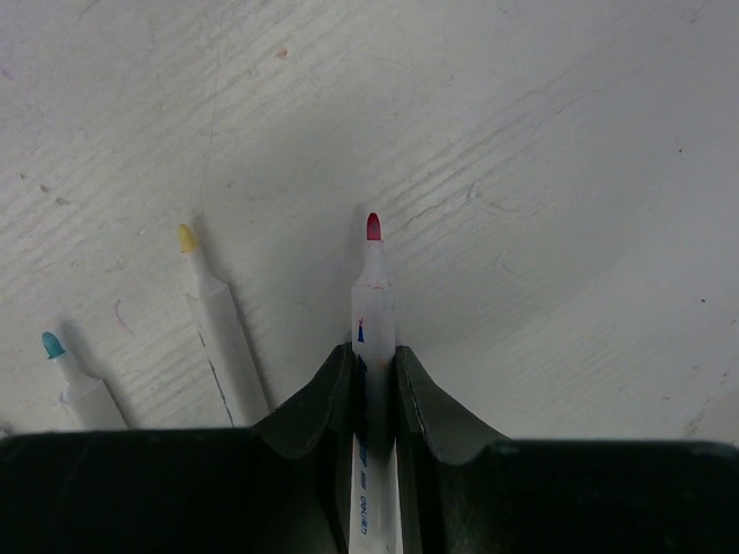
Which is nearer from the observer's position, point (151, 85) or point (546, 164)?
point (151, 85)

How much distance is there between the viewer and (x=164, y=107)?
12.0 centimetres

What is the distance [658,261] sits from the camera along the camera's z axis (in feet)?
0.521

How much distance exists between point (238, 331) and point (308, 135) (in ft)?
0.210

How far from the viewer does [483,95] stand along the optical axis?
13.1 cm

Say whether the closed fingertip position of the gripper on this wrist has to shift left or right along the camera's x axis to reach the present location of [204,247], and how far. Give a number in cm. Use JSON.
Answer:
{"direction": "left", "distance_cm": 5.0}

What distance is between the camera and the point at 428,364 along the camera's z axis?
0.159m

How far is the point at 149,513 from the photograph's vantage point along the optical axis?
31mm

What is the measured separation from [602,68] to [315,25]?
84mm

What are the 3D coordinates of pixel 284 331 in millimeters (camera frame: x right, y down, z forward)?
(-30, 15, 147)

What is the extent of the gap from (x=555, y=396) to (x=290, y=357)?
3.98 inches

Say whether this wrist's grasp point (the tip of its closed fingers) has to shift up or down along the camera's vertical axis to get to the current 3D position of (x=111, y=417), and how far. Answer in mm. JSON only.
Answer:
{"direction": "down", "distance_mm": 25}

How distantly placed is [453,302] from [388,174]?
0.157 feet

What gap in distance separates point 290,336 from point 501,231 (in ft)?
0.250

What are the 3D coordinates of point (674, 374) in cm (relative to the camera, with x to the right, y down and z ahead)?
(11.7, 3.6, 17.8)

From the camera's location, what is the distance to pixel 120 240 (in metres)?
0.130

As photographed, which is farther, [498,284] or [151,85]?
[498,284]

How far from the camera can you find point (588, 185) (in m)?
0.145

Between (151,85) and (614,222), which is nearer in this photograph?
(151,85)

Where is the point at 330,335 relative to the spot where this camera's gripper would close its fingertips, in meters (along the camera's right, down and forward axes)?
(-0.014, -0.001, 0.000)

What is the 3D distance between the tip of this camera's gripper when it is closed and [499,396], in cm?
5.5

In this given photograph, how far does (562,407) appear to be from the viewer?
0.175 metres

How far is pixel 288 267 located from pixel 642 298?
0.413 ft

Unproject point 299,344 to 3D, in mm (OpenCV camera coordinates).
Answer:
(-26, 20, 149)

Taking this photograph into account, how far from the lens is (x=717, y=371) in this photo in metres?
0.180
